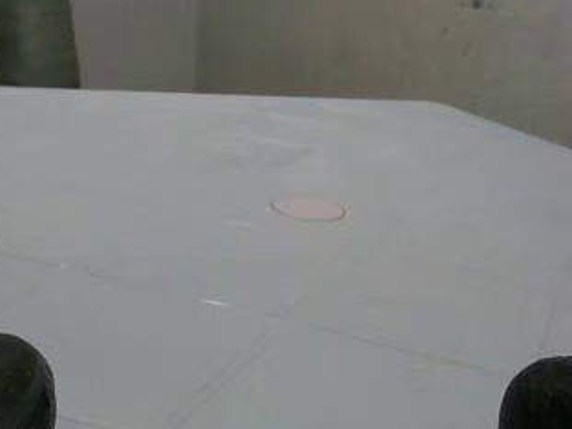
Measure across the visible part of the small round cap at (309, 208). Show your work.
Actual size: about 4.9 cm
Opposite edges: (273, 204), (345, 213)
Apparent size = sqrt((345 - 273)^2 + (213 - 204)^2) = 73 px
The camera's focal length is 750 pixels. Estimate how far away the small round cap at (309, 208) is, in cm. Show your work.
Depth = focal length * actual size / apparent size = 750 * 4.9 / 73 = 50.3 cm
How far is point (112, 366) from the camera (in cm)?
29.9
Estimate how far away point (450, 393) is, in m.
0.303
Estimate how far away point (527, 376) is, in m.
0.097
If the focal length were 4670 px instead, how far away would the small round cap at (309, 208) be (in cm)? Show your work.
Depth = focal length * actual size / apparent size = 4670 * 4.9 / 73 = 313.5 cm
